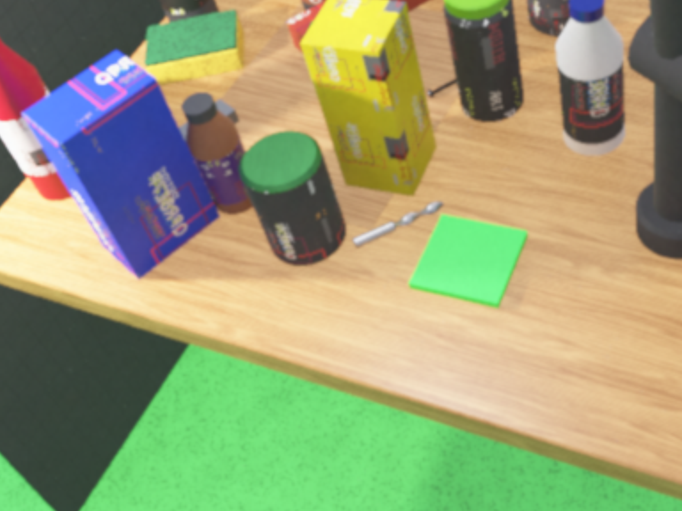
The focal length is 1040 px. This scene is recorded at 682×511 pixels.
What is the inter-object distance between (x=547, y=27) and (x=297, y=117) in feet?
0.924

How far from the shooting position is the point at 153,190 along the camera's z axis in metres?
0.953

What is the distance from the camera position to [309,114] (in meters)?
1.095

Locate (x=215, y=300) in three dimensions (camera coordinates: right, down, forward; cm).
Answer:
(-11.4, 4.1, 96.2)

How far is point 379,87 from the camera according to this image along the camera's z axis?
88.5 cm

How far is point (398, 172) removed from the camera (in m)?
0.968

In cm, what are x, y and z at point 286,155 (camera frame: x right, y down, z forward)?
(-4.7, -8.7, 90.1)

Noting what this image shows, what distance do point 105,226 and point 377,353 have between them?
0.271 meters

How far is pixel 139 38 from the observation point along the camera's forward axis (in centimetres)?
164.2

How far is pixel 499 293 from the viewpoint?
0.886 m

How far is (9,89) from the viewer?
0.984 m

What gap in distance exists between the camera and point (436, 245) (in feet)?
3.068
